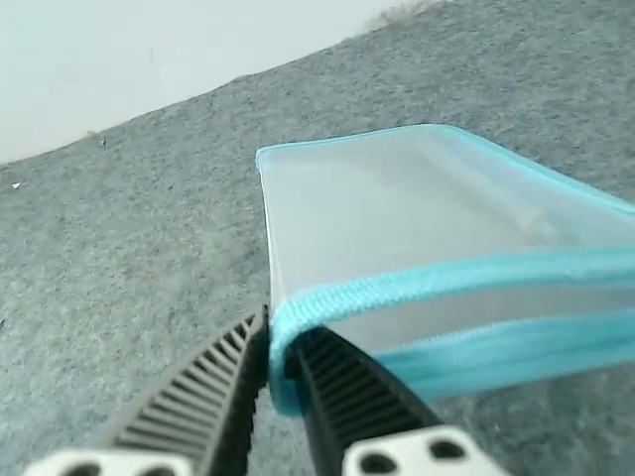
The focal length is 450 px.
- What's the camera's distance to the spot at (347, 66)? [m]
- 0.333m or so.
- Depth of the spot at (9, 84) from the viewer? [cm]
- I'd say 35.7cm.
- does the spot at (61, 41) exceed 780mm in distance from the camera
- No
